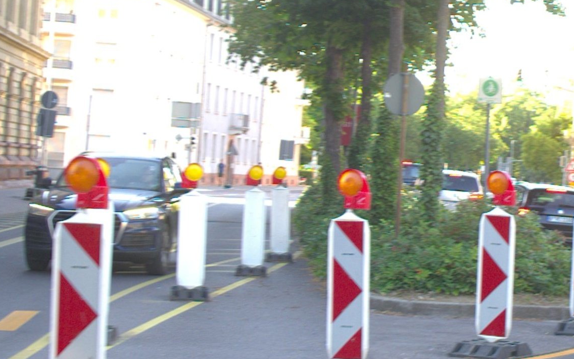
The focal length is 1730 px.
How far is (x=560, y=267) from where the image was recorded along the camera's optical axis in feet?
67.1

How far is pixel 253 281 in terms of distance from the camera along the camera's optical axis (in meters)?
22.1

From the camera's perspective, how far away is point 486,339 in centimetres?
1458

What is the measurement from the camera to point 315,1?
3228 centimetres

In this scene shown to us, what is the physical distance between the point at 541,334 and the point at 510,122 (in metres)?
11.5

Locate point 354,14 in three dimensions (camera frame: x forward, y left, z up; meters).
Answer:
(32.83, -1.28, 3.10)

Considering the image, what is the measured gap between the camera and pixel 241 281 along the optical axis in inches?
861

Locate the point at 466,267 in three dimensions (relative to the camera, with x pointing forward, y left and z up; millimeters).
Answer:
(19422, -2015, -980)

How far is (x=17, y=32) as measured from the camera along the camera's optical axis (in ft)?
205

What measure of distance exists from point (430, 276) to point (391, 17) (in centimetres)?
1280

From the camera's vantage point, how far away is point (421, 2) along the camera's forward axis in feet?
104

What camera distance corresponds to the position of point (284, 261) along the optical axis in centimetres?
2712

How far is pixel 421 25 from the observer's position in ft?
104

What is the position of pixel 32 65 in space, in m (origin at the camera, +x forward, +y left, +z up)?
(68.07, 9.94, 4.41)
